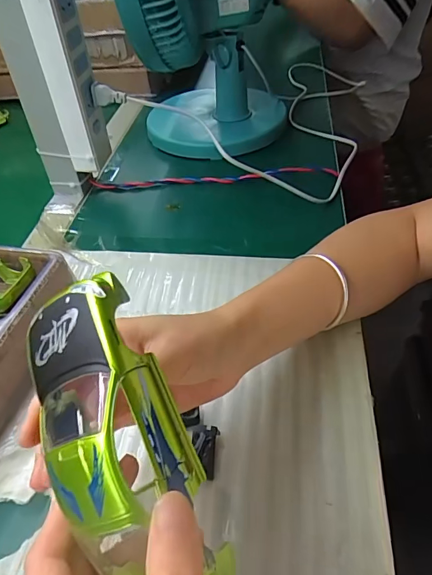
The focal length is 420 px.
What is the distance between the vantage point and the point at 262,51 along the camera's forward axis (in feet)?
3.765

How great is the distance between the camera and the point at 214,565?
14.8cm

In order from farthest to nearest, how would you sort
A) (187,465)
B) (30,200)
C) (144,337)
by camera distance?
(30,200) → (144,337) → (187,465)

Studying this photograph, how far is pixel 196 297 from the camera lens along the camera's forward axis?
0.371 meters

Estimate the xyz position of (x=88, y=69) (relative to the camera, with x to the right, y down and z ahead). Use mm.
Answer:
(-134, -230, 421)

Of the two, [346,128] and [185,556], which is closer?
[185,556]

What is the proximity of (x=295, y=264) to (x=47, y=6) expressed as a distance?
0.312m

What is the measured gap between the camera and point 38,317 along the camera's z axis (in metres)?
0.174

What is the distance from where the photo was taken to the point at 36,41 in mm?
373

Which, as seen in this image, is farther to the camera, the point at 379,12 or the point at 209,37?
the point at 379,12

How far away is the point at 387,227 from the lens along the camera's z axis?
344 mm

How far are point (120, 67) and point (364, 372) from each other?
65.2cm

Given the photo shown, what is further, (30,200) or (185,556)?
(30,200)

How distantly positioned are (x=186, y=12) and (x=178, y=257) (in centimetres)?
29.4

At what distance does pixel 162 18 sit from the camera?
1.445 ft

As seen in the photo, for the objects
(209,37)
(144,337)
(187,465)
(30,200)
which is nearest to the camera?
(187,465)

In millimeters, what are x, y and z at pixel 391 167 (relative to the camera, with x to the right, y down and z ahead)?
(724, -500, 1769)

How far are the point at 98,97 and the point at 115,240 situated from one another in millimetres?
154

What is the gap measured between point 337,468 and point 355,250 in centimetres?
15.8

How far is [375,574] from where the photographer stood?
231 millimetres

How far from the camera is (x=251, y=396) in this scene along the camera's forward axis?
29.8 centimetres

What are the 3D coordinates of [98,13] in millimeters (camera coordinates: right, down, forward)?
(-185, -431, 629)

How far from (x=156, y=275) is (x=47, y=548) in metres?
0.259
